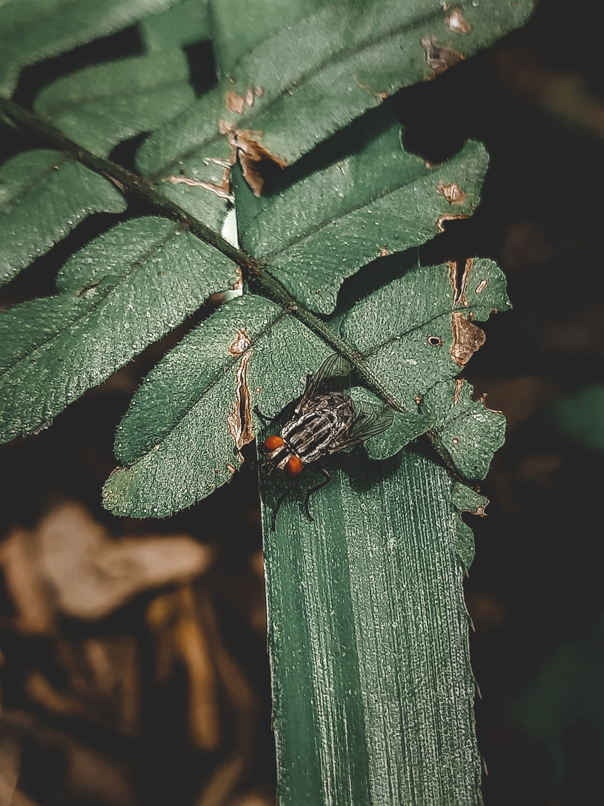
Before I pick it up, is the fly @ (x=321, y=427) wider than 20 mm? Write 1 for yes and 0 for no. 0
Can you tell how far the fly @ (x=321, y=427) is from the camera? Its depth is about 67 mm.
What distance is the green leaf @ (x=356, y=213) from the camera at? I'd estimate 61 mm.
